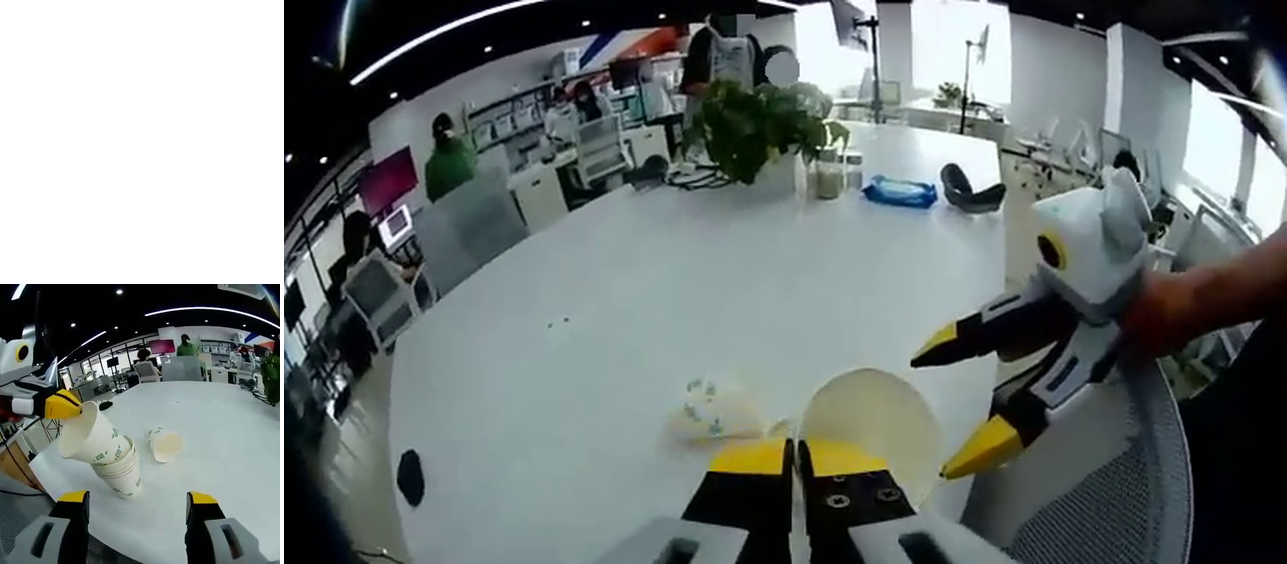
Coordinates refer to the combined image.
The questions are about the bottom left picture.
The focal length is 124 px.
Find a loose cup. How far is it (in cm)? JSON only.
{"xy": [164, 445], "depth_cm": 26.6}
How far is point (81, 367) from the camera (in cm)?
493.7
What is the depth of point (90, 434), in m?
0.11
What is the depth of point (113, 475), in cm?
16.1
